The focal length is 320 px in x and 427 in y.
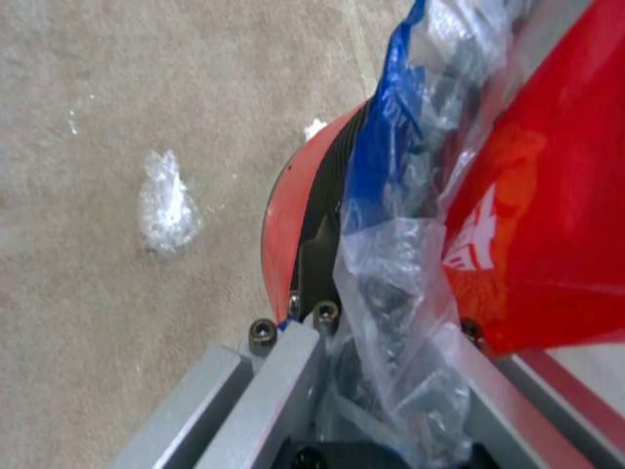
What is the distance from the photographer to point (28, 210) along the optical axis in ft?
1.327

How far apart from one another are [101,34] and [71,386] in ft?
1.303

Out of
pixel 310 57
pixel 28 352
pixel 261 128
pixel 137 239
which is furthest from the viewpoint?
pixel 310 57

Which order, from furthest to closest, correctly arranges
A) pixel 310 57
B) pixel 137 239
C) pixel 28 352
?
pixel 310 57 > pixel 137 239 > pixel 28 352

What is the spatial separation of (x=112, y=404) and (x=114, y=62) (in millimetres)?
382

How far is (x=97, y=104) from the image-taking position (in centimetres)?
47.1

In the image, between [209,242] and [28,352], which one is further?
[209,242]

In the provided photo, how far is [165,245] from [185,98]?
0.219 metres

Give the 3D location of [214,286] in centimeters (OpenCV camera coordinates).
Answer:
(-14.5, 5.9, 47.7)

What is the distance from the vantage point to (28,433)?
13.93 inches

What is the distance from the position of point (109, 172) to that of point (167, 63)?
0.178 m

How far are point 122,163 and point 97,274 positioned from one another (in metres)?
0.127

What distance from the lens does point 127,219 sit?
17.67 inches

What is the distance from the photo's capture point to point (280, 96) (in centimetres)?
63.0

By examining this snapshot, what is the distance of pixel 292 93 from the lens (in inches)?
25.41

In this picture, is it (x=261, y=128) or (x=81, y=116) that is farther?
(x=261, y=128)

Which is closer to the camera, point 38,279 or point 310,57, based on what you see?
point 38,279

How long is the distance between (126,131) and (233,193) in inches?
6.75

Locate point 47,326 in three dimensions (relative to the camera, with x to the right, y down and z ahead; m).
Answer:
(-0.320, 0.084, 0.383)

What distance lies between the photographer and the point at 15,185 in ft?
1.330

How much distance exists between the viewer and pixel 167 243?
423 millimetres

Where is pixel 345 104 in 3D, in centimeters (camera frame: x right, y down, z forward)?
(7.5, -21.6, 70.6)

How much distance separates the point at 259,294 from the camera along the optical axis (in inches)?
19.88
